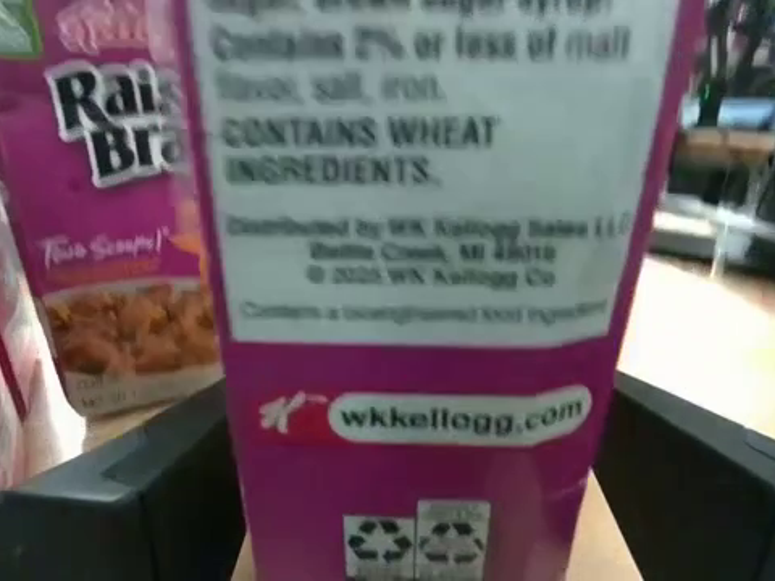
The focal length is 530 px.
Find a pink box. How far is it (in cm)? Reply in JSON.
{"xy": [433, 137], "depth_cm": 4.6}
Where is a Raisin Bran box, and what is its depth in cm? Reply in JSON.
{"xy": [78, 97], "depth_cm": 12.9}
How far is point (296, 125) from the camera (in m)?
0.046
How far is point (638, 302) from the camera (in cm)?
23.1
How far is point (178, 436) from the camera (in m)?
0.070
